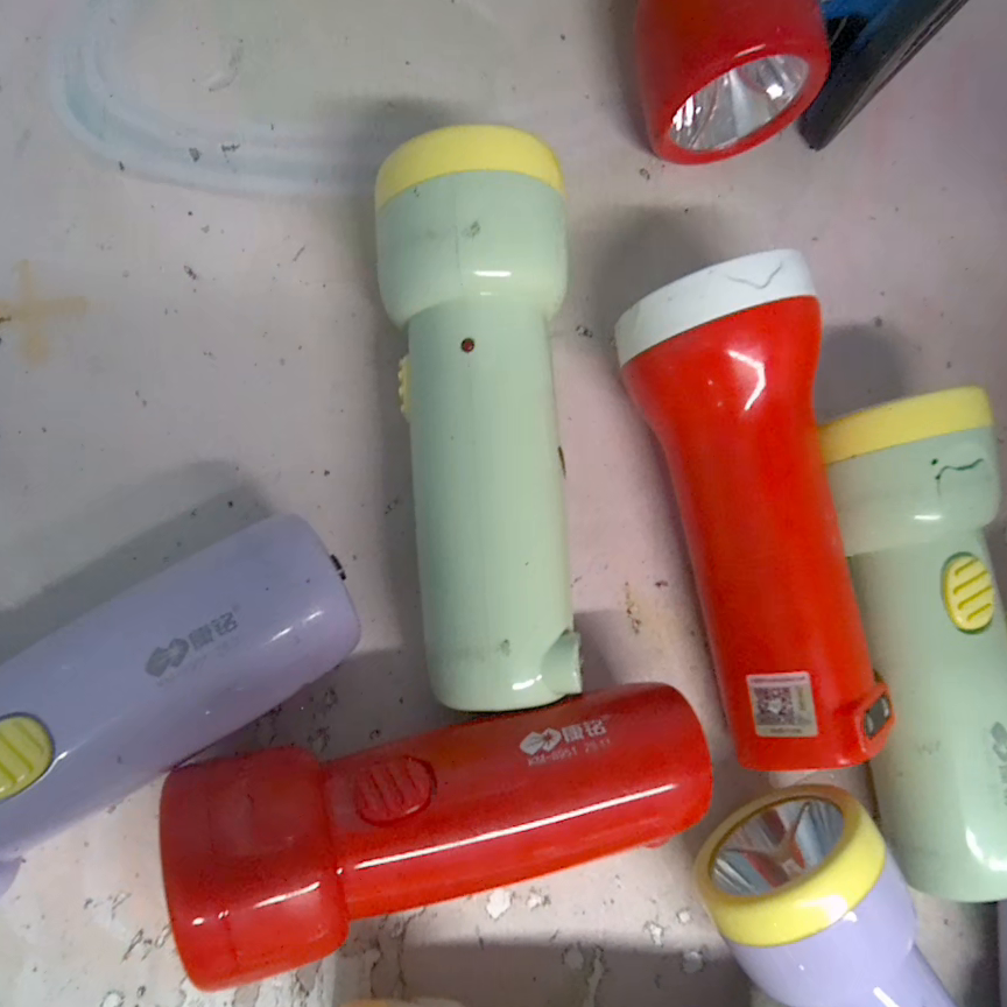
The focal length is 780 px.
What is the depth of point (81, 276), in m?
0.196
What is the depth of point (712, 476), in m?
0.192
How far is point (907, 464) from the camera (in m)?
0.190
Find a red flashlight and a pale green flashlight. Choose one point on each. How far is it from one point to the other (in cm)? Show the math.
Red flashlight: pixel (304, 846), depth: about 16.1 cm
Pale green flashlight: pixel (467, 185), depth: about 16.9 cm
Offset across the image: about 13.5 cm
Depth offset = 16.9 - 16.1 = 0.8 cm
Straight-line distance = sqrt(offset across the image^2 + depth offset^2) = sqrt(13.5^2 + 0.8^2) = 13.5 cm
